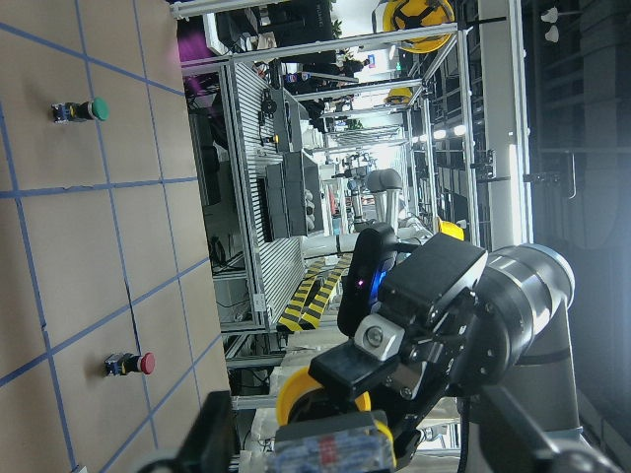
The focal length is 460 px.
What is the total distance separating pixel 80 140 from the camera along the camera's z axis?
2.662 feet

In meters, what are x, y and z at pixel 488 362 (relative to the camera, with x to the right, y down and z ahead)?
(0.100, 0.072, 0.267)

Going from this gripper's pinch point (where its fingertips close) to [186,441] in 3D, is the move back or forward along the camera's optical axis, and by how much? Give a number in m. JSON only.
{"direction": "back", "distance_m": 0.042}

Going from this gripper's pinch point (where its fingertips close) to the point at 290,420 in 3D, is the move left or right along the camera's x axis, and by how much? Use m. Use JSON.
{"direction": "left", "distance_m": 0.025}

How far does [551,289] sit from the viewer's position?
0.35 meters

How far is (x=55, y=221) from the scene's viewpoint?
731 mm

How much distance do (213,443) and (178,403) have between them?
1083 mm

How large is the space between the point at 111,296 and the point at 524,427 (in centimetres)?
86.9

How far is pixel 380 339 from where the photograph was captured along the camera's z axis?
203mm

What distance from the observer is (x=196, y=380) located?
1.22m

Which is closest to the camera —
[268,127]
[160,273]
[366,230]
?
[366,230]

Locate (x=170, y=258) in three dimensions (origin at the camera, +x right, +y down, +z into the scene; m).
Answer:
(-0.364, 0.050, 1.123)

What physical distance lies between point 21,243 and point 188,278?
1.926 feet

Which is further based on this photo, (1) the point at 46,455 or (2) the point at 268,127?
(2) the point at 268,127

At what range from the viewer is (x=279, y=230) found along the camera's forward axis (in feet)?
7.09

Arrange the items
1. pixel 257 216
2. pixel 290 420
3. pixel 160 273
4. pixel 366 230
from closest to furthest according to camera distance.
1. pixel 290 420
2. pixel 366 230
3. pixel 160 273
4. pixel 257 216

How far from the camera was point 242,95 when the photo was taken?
6.419 ft

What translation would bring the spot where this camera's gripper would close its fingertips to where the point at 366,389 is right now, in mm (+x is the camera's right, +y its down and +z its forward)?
(7, 4, 26)

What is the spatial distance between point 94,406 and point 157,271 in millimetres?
345

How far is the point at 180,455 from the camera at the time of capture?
0.11 m

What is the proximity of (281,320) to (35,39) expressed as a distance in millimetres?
1623

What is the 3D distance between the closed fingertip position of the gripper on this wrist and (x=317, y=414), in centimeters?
4.2

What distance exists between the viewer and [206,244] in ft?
4.51

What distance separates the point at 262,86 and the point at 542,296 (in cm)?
223.9

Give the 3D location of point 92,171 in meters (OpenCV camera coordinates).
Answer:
(-0.415, -0.122, 0.840)

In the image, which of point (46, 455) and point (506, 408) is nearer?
point (506, 408)

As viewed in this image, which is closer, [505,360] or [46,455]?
[505,360]
